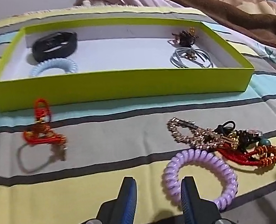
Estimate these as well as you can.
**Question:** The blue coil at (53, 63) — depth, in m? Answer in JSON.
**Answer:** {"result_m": 0.240}

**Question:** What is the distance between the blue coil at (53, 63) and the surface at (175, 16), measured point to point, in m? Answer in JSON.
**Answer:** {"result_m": 0.297}

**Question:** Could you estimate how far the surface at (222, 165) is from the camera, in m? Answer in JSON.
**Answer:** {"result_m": 0.152}

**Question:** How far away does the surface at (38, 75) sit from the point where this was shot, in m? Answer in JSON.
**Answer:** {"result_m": 0.229}

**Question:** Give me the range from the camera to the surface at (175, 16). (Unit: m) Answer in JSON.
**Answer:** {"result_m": 0.429}

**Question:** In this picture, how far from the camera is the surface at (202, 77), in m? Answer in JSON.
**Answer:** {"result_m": 0.212}

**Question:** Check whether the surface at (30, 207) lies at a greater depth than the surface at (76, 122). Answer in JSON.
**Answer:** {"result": false}

